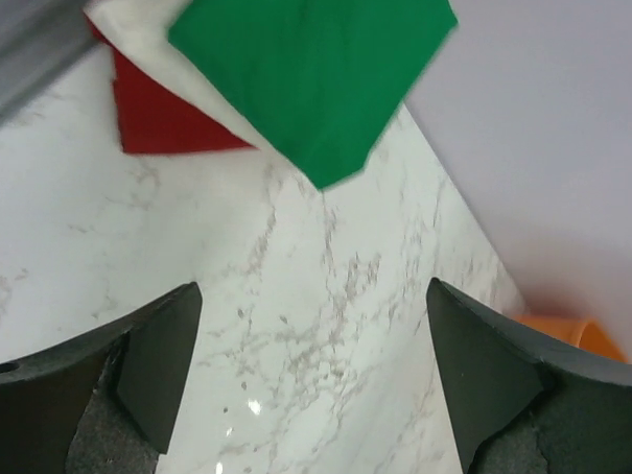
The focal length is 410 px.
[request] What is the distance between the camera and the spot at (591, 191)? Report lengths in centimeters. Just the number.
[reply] 61.1
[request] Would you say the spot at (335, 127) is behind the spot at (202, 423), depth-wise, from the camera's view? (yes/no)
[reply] No
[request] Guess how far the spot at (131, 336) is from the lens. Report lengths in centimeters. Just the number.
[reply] 9.4
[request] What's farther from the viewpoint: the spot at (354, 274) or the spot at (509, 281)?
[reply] spot at (509, 281)
